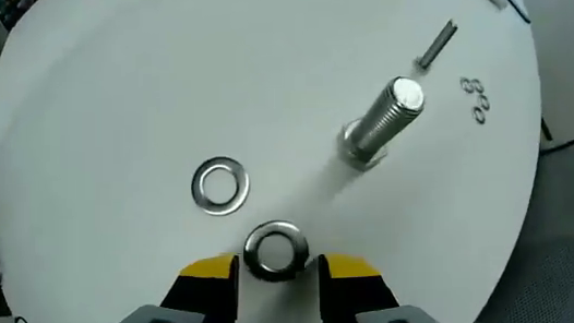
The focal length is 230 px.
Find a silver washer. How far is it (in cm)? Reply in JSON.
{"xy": [220, 163], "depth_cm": 14.6}
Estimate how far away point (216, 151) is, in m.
0.151
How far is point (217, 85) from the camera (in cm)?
16.6
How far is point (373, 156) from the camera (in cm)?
14.0
